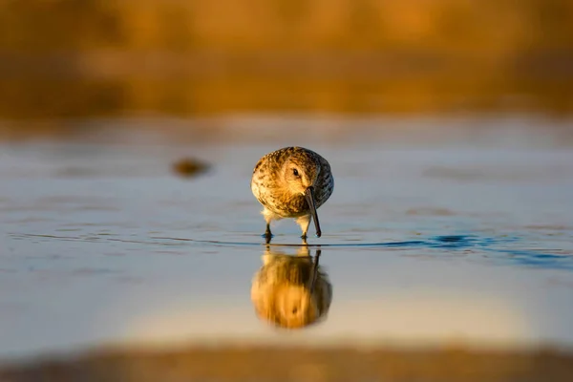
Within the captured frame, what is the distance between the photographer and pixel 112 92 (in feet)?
103

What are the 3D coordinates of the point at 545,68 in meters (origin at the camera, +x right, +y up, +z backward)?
(8.93, 4.22, -41.16)

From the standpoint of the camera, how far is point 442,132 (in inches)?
848

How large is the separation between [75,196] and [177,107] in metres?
13.7

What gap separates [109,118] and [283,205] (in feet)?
45.4

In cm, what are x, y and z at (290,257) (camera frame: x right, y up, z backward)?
(4, -56, -1015)

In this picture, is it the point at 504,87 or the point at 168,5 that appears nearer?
the point at 504,87

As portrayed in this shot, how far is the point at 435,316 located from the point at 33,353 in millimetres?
2691

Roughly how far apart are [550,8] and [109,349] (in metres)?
45.1

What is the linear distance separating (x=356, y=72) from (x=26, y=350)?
33922 mm

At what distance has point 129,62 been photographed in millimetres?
44250

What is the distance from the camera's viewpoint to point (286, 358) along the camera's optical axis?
6887 millimetres

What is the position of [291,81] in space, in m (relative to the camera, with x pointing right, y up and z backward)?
(0.16, 3.30, -36.06)

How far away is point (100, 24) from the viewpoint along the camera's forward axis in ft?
157

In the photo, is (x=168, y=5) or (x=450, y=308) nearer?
(x=450, y=308)

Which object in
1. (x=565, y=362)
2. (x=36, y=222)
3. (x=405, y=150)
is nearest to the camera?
(x=565, y=362)

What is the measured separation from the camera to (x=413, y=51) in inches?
1777

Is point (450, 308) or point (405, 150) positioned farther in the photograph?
point (405, 150)

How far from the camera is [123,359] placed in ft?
22.4

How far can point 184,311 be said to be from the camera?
26.8 ft

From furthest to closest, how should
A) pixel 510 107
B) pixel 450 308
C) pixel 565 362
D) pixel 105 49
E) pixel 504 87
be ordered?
pixel 105 49 → pixel 504 87 → pixel 510 107 → pixel 450 308 → pixel 565 362

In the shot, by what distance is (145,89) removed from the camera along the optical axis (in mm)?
32969

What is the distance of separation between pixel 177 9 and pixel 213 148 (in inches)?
1218
